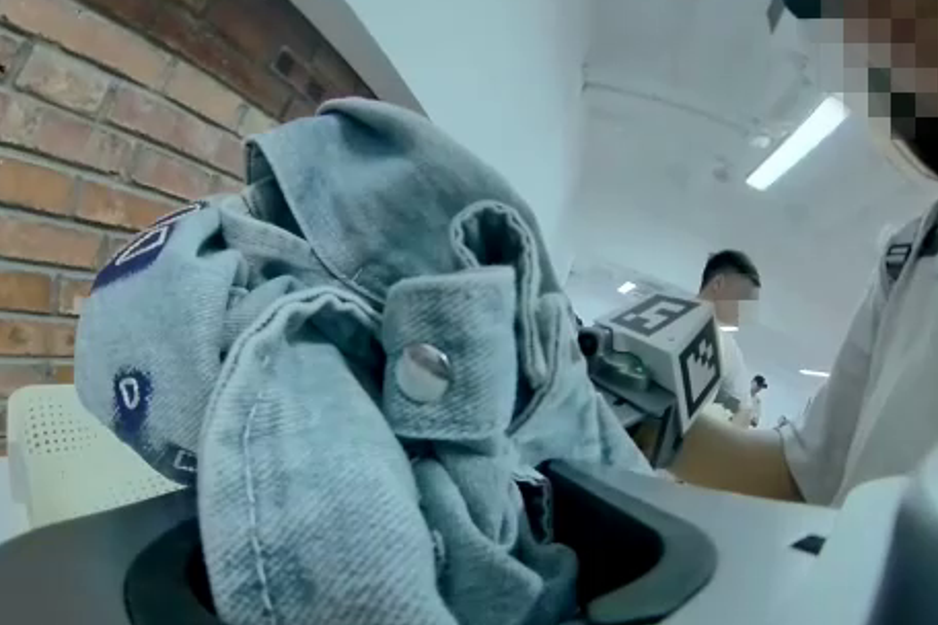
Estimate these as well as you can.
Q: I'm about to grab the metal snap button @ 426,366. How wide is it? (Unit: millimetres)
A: 15 millimetres.
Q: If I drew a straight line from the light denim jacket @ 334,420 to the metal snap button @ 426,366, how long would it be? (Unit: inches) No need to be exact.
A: 1 inch.
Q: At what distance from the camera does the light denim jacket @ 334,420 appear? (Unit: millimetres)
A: 71 millimetres.
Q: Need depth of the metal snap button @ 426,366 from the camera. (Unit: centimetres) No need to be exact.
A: 8 centimetres.
